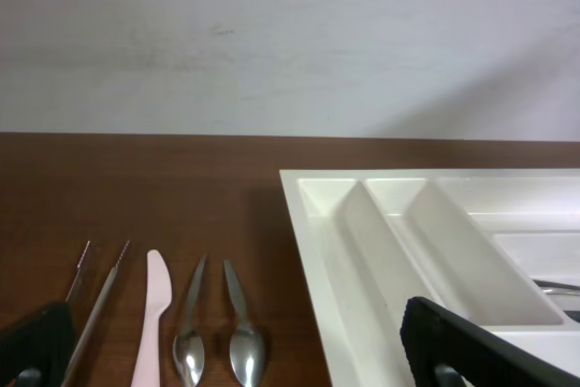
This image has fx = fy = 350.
<question>Does nudging the thin metal utensil seen at (102, 297) toward the right edge of the picture mean closing in on the spoon seen at (247, 349) sideways?</question>
<answer>Yes</answer>
<question>To slide the tray seen at (446, 235) toward the centre of the photo, which side of it should I push, left or right?</question>
<answer>Right</answer>
<question>If the gripper moved sideways into the thin metal utensil seen at (102, 297), which side of the gripper, right or left, would trail behind the contact, as the camera sees it?</question>
<answer>Right</answer>
